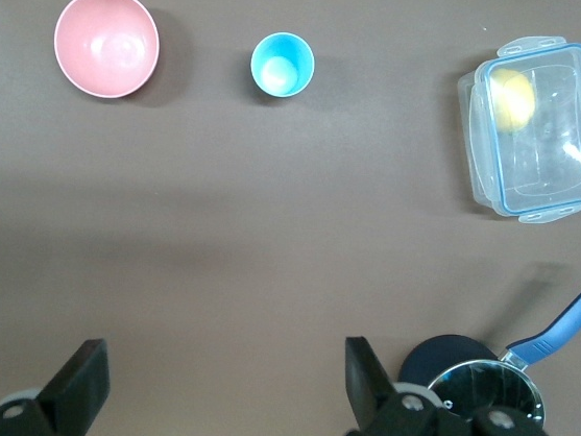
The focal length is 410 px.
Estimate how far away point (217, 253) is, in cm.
59.8
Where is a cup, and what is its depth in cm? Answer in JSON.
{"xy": [284, 61], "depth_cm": 55.0}
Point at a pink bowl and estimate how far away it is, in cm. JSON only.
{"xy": [107, 40], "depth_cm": 55.0}
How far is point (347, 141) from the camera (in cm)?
57.3
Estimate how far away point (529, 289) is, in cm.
59.9
